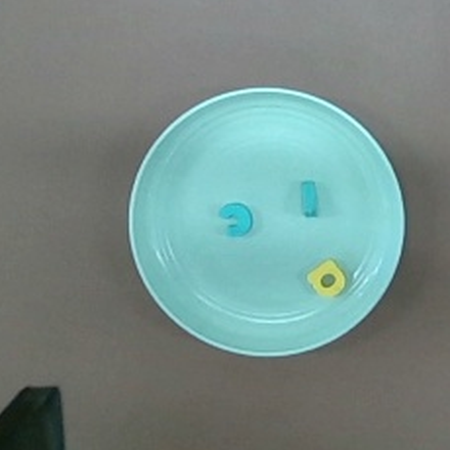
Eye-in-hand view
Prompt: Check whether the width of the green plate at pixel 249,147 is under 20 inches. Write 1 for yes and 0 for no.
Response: 1

